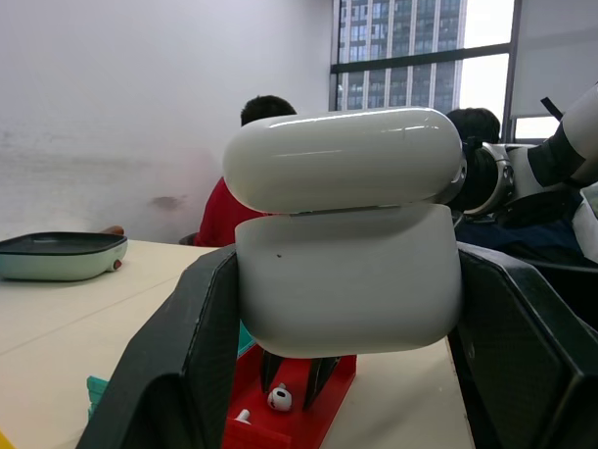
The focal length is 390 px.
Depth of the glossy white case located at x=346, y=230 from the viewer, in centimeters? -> About 8.7 cm.
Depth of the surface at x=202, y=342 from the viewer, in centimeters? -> About 6.3 cm.
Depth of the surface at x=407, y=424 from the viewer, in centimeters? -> About 29.9 cm.
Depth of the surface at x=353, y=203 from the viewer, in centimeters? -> About 8.5 cm.
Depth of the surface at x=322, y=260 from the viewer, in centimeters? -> About 8.6 cm.
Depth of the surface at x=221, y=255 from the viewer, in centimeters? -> About 9.1 cm.
